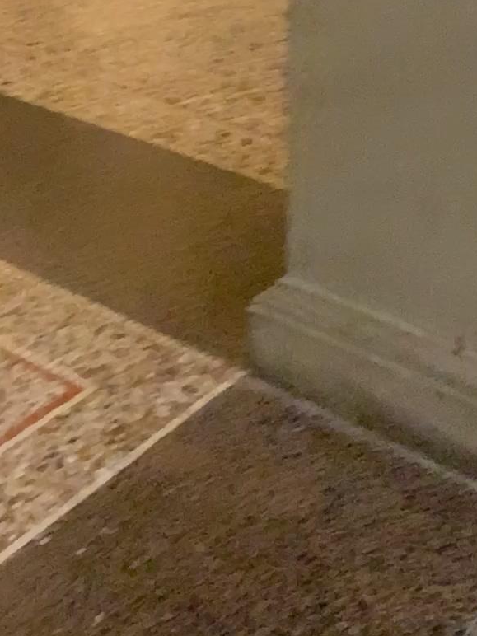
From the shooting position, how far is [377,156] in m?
1.81

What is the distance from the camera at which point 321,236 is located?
1.94 metres

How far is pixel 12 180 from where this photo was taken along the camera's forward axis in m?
2.72

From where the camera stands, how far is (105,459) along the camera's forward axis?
6.48 feet

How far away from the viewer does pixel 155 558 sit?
180 centimetres

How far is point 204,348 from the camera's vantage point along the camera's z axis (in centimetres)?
222

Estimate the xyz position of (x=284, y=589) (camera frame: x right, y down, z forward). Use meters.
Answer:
(0.06, 0.34, 1.75)

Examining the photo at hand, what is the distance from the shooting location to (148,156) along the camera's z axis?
2.83 metres

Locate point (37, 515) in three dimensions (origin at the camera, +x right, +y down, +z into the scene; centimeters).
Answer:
(-28, 27, 188)

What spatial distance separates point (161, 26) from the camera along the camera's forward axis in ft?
11.6

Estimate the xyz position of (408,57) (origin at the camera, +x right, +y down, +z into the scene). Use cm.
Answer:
(23, -34, 171)

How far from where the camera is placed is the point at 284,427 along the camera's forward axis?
6.69ft
